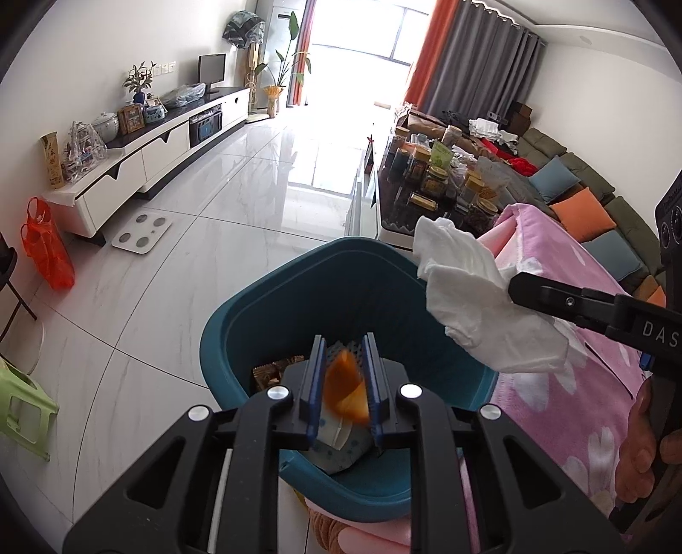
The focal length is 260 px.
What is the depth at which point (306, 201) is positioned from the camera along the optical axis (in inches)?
57.80

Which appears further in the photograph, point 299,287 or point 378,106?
point 378,106

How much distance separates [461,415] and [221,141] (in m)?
2.379

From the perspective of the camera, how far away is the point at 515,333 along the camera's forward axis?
0.124 meters

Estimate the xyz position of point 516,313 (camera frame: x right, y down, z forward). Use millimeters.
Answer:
(99, 22, 126)

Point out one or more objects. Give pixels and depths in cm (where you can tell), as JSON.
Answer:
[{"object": "bin", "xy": [264, 315], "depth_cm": 20.8}, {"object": "orange peel", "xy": [345, 385]}]

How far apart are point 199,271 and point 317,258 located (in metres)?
0.917

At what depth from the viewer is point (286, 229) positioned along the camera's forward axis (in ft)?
4.141

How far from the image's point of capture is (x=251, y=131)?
2096mm

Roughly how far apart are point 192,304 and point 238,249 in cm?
34.0

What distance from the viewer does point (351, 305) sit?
0.909 feet

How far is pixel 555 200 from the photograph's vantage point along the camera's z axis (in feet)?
4.945

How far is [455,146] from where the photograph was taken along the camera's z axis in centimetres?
129.3

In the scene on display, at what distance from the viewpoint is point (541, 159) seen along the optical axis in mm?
1802

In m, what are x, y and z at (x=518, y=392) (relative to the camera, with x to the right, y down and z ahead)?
(0.100, 0.067, 0.115)

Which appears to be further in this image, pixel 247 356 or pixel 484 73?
pixel 484 73

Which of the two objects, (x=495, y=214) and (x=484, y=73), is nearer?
(x=495, y=214)

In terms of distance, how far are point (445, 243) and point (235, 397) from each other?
0.153 metres
